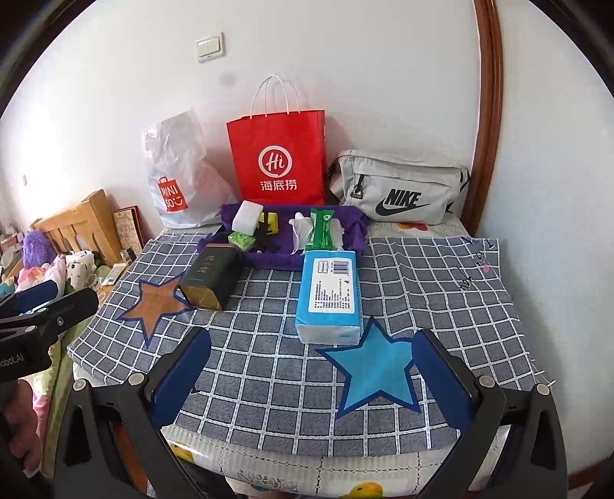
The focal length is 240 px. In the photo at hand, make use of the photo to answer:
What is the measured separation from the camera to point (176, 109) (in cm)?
54.0

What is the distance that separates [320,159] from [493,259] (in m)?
0.512

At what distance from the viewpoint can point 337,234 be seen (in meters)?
0.498

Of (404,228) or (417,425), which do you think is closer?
(417,425)

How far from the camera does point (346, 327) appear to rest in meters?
0.307

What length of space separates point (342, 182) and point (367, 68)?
341 millimetres

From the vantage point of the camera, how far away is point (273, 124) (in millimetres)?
480

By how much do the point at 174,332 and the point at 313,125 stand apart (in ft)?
1.696

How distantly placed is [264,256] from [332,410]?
0.305 metres

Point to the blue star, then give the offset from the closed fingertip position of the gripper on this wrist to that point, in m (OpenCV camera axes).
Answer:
[374,370], offset (0.086, 0.117, 0.169)

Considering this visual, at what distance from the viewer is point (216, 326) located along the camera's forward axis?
36.9cm

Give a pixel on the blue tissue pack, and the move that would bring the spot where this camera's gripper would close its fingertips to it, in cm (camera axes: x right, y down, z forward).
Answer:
[331,296], offset (2.7, 1.4, 21.2)

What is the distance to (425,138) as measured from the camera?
56.9cm

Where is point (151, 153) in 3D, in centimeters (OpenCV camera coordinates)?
(-39.9, -26.8, 44.3)

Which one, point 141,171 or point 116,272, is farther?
point 116,272

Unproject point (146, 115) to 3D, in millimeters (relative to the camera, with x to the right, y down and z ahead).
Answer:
(-563, -498, 540)

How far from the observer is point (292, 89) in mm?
516

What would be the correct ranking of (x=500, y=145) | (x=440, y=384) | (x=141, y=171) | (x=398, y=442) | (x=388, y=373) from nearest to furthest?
1. (x=440, y=384)
2. (x=398, y=442)
3. (x=388, y=373)
4. (x=500, y=145)
5. (x=141, y=171)

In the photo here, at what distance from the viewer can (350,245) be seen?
1.626ft
